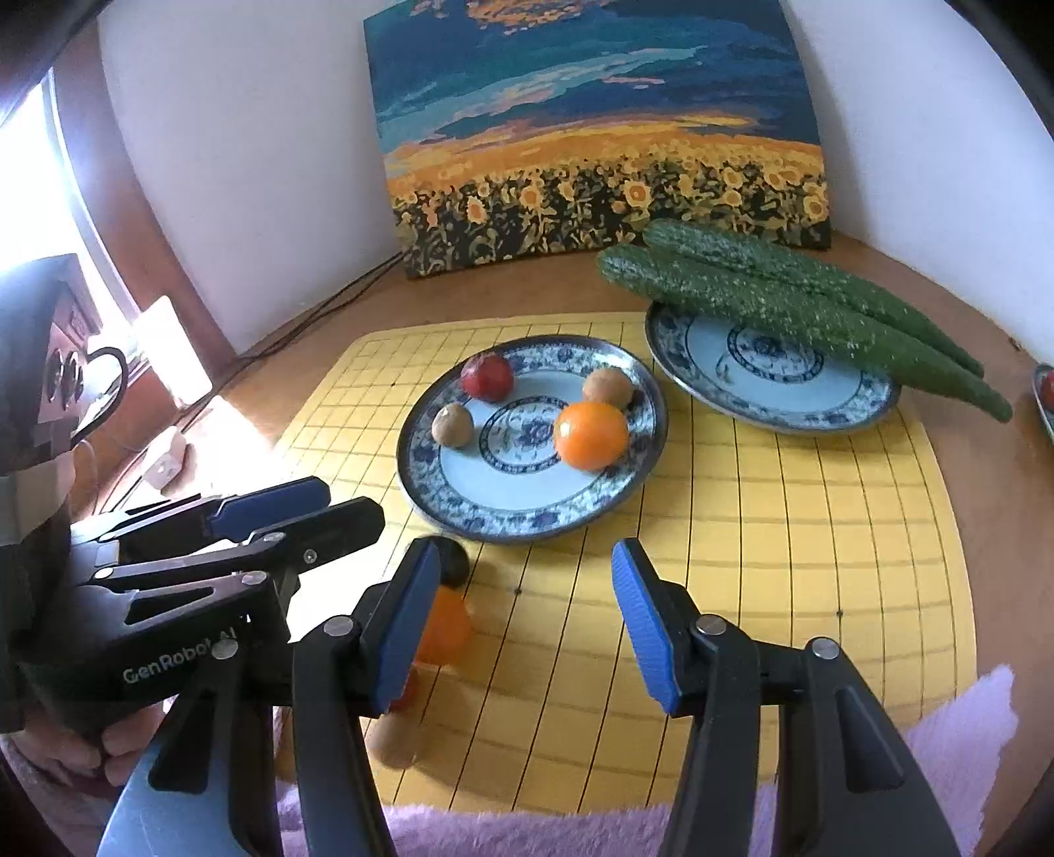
How far into the scene is the fruit plate seen at 506,486, counting from the camera? [centimeters]
20.2
Planning a pinch grasp: is the orange seen at 591,432 narrower than the 7 centimeters finger gap? Return a boolean.
true
I need the width of the red fruit seen at 488,373. [centimeters]
3.0
Report the depth value at the yellow board. [centimeters]
14.7
